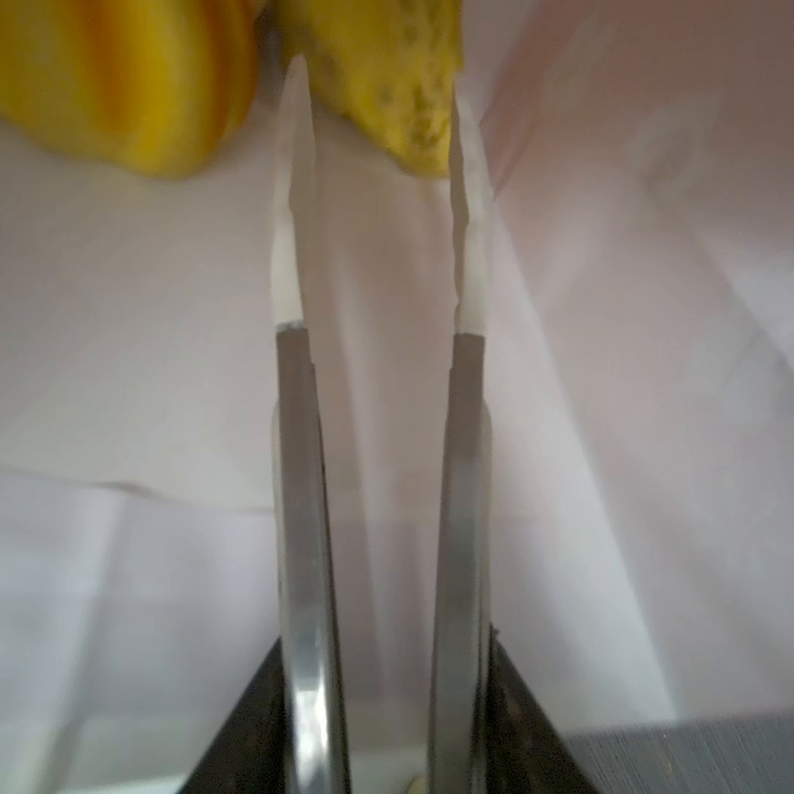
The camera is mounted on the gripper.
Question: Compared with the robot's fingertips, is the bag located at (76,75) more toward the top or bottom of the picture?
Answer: top

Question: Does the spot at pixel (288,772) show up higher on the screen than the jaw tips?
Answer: no

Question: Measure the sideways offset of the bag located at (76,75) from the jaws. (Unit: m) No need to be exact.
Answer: left 0.08 m

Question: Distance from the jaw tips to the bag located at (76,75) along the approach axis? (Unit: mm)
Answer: 87 mm

